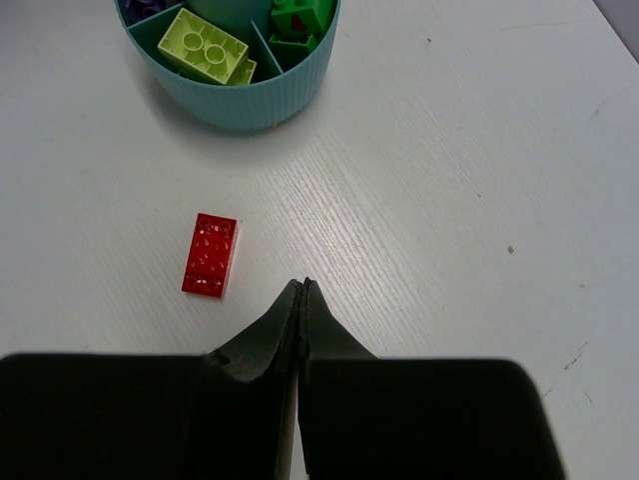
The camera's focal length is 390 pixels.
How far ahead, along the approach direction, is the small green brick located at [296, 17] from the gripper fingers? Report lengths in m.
about 0.192 metres
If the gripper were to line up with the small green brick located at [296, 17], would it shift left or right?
left
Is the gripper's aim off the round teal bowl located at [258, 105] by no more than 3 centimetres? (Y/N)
N
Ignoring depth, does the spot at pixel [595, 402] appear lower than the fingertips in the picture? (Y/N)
Y
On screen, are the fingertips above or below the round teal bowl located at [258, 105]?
below
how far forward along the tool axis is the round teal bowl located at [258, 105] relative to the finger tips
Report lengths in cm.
about 16.7 centimetres
